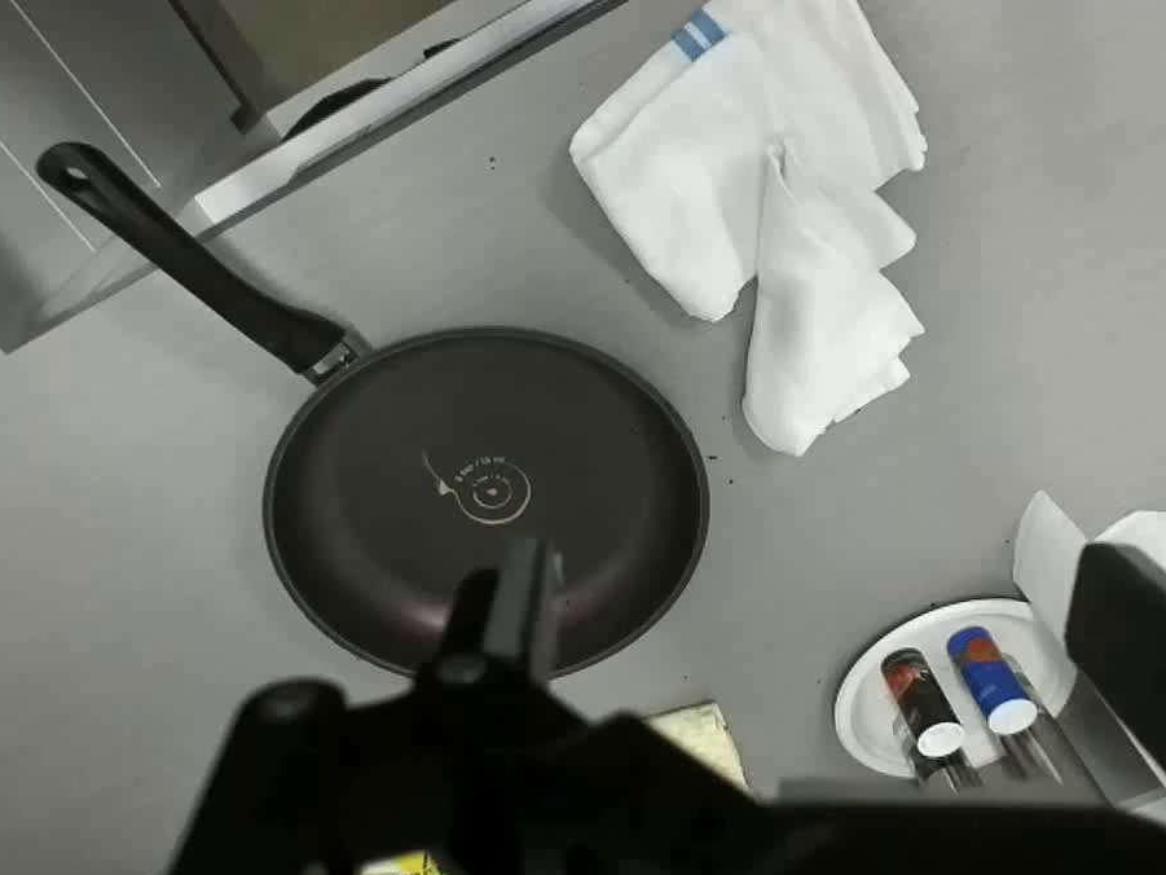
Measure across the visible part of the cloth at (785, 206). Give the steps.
Real size ≈ 18.7 cm
Opposite edges: (666, 289), (915, 118)
Size in the image = sqrt((915 - 666)^2 + (289 - 118)^2) = 302 px
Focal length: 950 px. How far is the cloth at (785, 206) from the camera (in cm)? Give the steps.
Distance = focal length * real size / size in the image = 950 * 18.7 / 302 = 58.8 cm
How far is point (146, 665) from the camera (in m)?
0.79
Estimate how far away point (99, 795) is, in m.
0.86
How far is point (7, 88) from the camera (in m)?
0.64
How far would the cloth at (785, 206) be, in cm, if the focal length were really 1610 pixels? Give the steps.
Distance = focal length * real size / size in the image = 1610 * 18.7 / 302 = 99.7 cm
